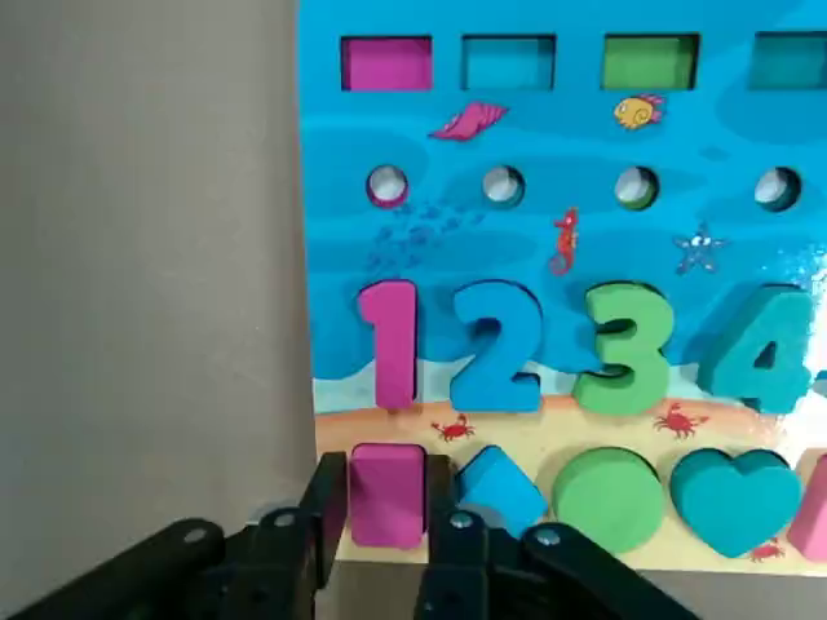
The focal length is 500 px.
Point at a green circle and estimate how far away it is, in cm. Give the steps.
Location: (607, 494)
Endpoints: (565, 467), (659, 525)
Apparent span = sqrt((659 - 565)^2 + (525 - 467)^2) = 110 px
True span ≈ 3.5 cm
Depth = focal length * true span / apparent span = 500 * 3.5 / 110 = 15.9 cm
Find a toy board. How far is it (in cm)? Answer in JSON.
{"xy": [566, 206], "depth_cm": 14.1}
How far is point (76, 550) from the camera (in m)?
0.184
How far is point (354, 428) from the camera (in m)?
0.160
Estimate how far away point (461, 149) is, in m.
0.139
